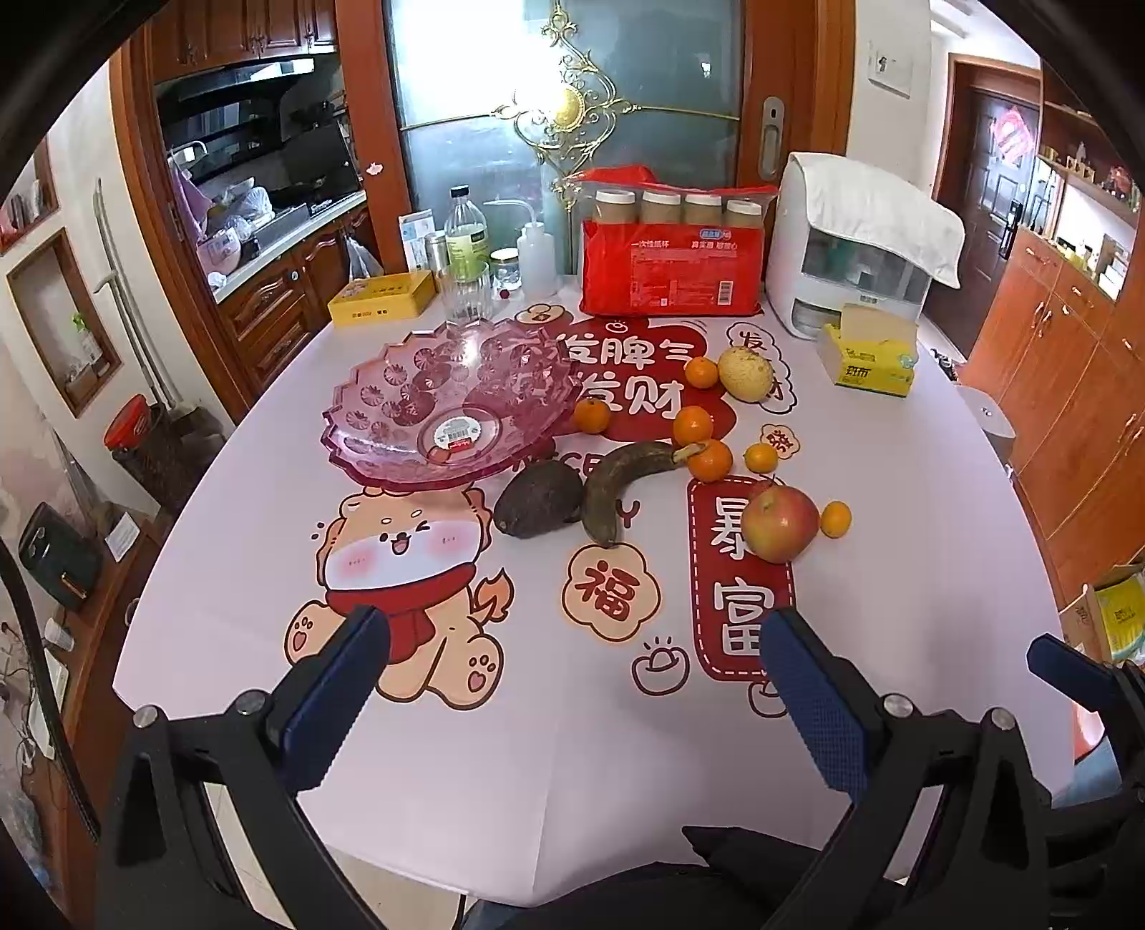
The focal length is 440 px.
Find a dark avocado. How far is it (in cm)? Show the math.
Position in the image: (542, 498)
Opposite edges: (493, 516), (581, 481)
Apparent size = sqrt((581 - 493)^2 + (516 - 481)^2) = 95 px
Real size: about 8.2 cm
Distance from the camera = focal length * real size / apparent size = 440 * 8.2 / 95 = 38.0 cm
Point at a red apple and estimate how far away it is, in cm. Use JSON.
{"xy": [781, 518], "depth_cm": 33.4}
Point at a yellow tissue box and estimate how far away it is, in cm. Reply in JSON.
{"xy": [403, 295], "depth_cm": 65.0}
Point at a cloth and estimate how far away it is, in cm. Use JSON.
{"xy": [411, 627], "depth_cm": 33.9}
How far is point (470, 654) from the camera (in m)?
0.325
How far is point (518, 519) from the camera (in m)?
0.369
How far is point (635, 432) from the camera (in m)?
0.476
